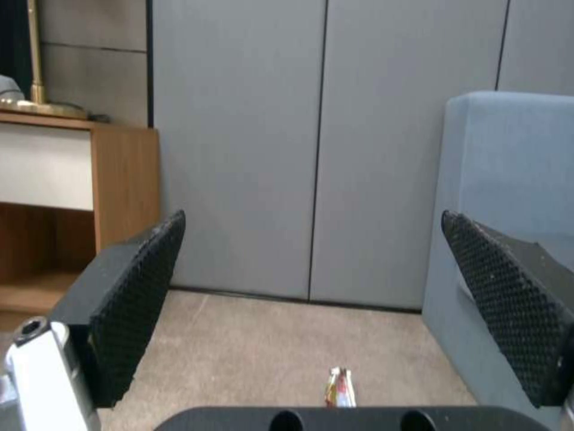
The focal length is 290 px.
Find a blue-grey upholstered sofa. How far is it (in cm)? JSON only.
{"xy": [503, 173], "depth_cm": 77.4}
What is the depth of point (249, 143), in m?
1.008
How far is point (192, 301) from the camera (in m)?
1.054
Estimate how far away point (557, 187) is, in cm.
76.2
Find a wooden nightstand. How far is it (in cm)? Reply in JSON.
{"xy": [78, 197], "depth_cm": 72.2}
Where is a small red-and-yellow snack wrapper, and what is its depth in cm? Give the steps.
Pixel: (339, 387)
Opposite edges: (327, 387), (353, 387)
Span in the image = 353 - 327 = 26 px
Physical span ≈ 5.8 cm
Distance from the camera = focal length · physical span / span in the image = 290 · 5.8 / 26 = 64.7 cm
